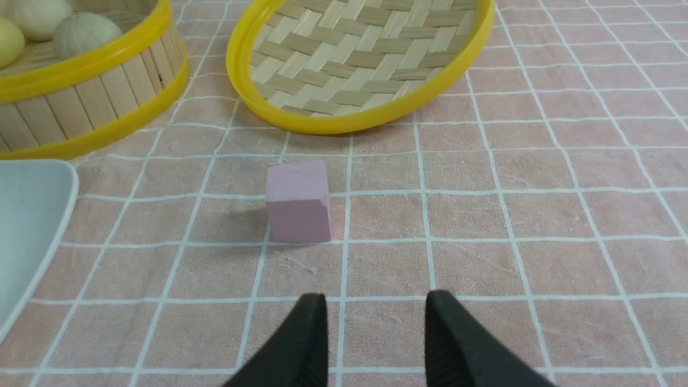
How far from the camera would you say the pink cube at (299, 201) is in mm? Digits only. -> 261
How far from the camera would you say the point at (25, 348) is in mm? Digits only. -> 242
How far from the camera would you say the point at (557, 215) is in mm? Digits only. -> 291
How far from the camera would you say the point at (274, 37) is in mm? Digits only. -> 440
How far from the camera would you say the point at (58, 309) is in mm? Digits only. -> 259
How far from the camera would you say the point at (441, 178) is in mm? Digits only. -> 319
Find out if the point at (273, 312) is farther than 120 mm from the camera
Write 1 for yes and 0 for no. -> 1
